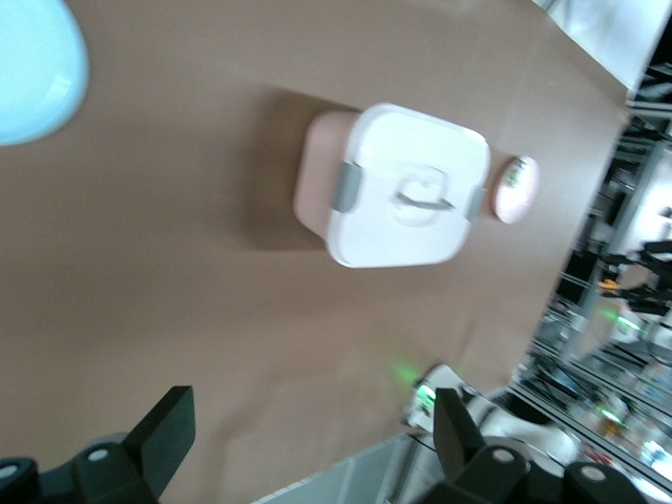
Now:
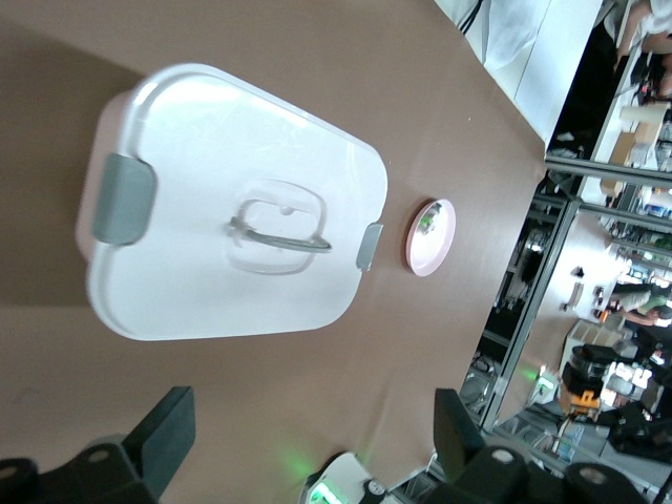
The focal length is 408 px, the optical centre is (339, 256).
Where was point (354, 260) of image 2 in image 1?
[462, 213]
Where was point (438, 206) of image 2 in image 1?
[521, 163]
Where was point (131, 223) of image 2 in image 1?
[352, 200]
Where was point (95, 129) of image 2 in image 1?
[303, 140]
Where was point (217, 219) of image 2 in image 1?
[388, 193]
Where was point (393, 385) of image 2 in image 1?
[481, 314]
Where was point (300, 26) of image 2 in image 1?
[420, 43]
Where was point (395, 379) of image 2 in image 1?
[483, 309]
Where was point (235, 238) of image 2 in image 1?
[396, 204]
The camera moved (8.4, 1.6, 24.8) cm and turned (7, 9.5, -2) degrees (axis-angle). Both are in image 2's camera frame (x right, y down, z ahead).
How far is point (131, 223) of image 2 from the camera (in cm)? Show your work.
In image 1: (352, 200)
Lens distortion: small
Without the rotation = (352, 200) rotated by (-7, -9.5, 2) degrees = (285, 249)
Parallax in x = 285 - 131 = 154 px
Pixels from centre = 285 - 339 = -54 px
Depth = (focal length · move right - pixels from centre · move ahead) / parallax = (408 · 8.4 - (-54) · 24.8) / 154 = (3427.2 - (-1339.2)) / 154 = 4766.4 / 154 = 31.0 cm
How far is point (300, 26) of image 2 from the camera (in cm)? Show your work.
In image 1: (420, 43)
Lens distortion: small
Without the rotation = (420, 43) rotated by (-7, -9.5, 2) degrees = (355, 108)
Parallax in y = 108 - 26 = 82 px
Pixels from centre = 108 - 256 = -148 px
Depth = (focal length · move down - pixels from centre · move ahead) / parallax = (408 · 1.6 - (-148) · 24.8) / 82 = (652.8 - (-3670.4)) / 82 = 4323.2 / 82 = 52.7 cm
